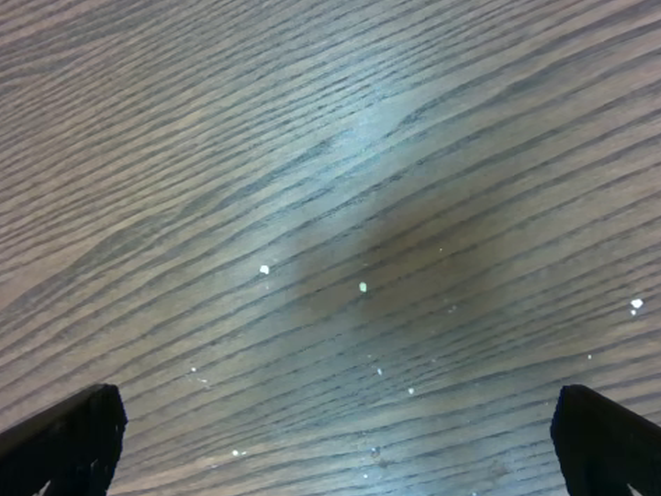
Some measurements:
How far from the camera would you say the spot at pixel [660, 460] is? 65 mm
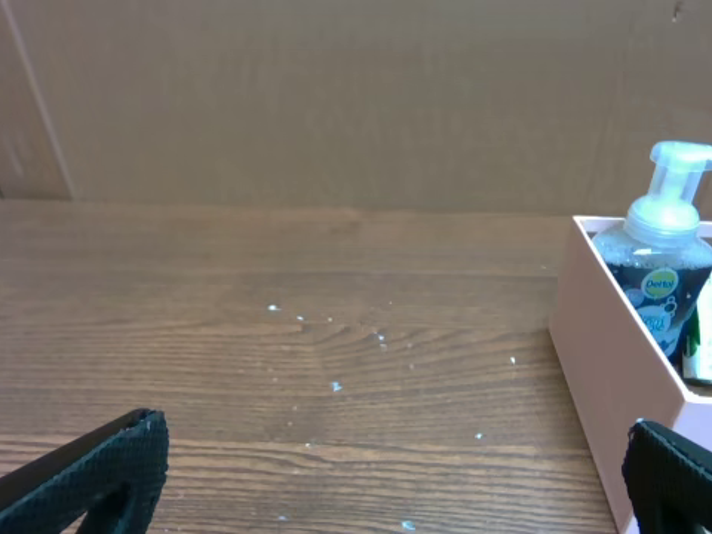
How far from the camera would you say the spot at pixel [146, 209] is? 628 mm
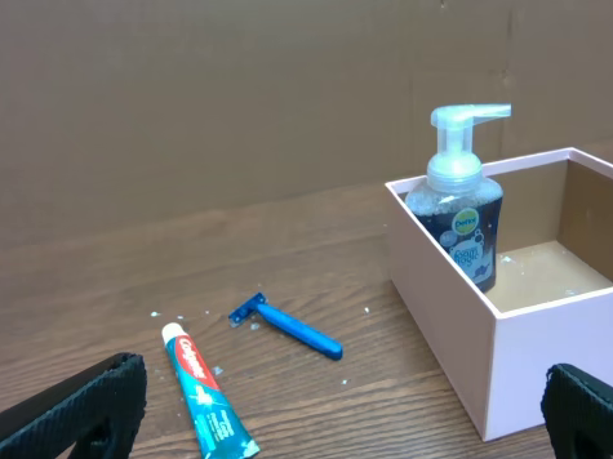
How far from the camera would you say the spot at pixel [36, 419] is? 67 mm
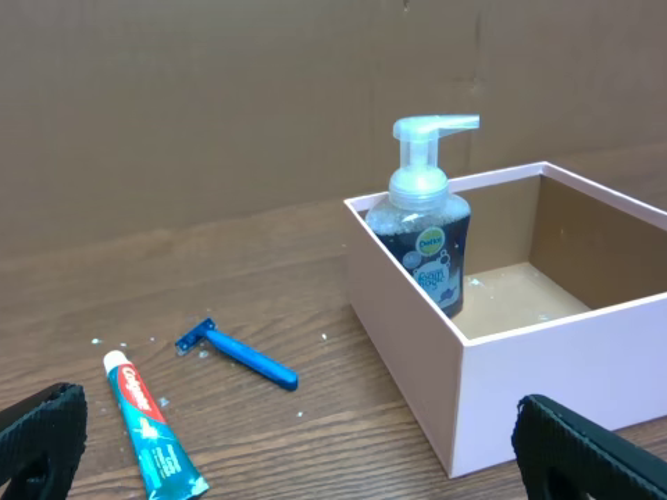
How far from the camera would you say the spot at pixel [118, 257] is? 533 mm
